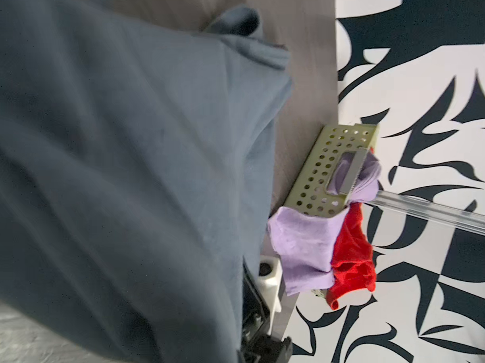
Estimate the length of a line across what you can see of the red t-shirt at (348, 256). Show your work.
Physical span: about 5.6 cm
Edges: (333, 254), (372, 260)
Span in pixels = sqrt((372 - 333)^2 + (260 - 254)^2) = 39 px
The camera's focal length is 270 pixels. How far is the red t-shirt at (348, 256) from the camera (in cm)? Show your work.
Distance = focal length * physical span / span in pixels = 270 * 5.6 / 39 = 38.8 cm
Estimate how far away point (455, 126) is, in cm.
49.5
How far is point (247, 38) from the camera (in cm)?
20.5
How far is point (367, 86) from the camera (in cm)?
49.9
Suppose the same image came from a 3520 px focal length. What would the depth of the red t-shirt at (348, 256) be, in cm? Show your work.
Distance = focal length * physical span / span in pixels = 3520 * 5.6 / 39 = 505.4 cm
